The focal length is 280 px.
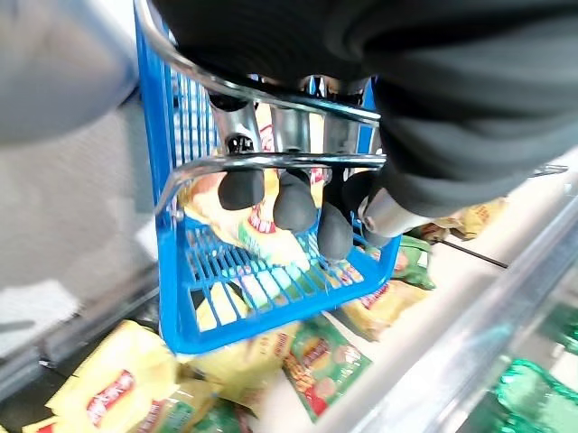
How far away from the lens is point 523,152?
0.177 feet

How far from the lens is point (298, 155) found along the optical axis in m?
0.107

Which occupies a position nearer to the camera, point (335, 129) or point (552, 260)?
point (335, 129)

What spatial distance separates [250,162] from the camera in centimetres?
10.1

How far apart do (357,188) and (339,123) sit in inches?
1.11

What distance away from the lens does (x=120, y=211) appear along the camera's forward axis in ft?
1.842

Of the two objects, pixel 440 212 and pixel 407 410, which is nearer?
pixel 440 212

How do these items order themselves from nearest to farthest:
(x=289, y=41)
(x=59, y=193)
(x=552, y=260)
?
(x=289, y=41), (x=552, y=260), (x=59, y=193)

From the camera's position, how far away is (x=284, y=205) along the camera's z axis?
0.123 metres

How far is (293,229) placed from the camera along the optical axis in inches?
5.00

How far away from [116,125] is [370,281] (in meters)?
0.527

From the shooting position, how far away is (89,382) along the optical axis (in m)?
0.435

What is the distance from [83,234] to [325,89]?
58.9cm

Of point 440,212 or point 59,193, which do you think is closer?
point 440,212

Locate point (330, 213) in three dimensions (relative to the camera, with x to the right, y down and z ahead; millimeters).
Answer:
(16, -9, 129)

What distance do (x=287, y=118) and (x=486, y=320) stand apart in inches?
11.50

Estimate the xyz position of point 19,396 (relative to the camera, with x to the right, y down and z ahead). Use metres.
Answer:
(-0.417, 0.248, 0.420)

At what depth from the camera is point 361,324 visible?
22.32 inches

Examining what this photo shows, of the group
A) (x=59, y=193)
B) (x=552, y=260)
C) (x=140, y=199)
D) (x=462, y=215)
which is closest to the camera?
(x=552, y=260)

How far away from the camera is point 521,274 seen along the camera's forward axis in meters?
0.315

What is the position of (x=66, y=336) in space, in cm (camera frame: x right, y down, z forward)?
(-36.8, 16.8, 45.6)

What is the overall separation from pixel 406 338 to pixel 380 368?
0.262 ft
